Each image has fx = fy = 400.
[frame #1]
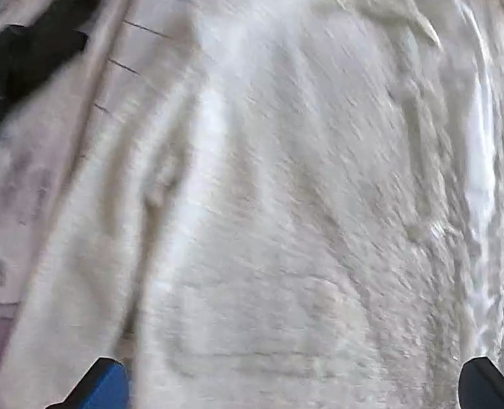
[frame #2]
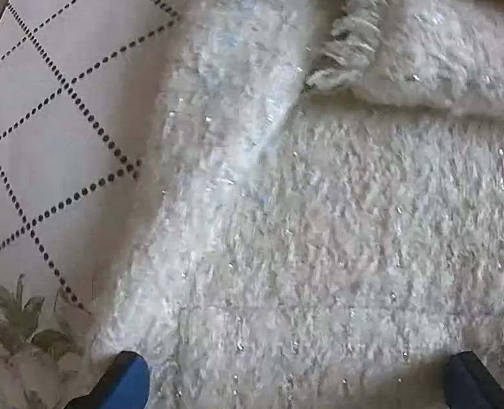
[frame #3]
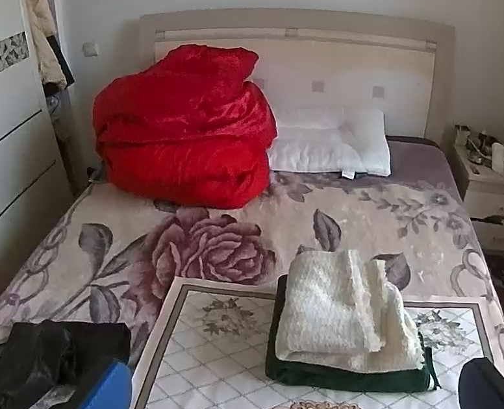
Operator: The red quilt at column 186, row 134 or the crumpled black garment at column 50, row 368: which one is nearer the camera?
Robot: The crumpled black garment
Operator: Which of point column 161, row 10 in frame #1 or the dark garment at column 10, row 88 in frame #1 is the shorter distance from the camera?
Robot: Point column 161, row 10 in frame #1
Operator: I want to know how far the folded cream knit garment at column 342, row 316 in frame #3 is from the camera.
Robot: 0.766 meters
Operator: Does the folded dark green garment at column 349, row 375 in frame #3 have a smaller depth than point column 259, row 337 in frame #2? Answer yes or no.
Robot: No
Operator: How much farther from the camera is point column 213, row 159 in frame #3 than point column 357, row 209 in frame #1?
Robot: 0.971 meters
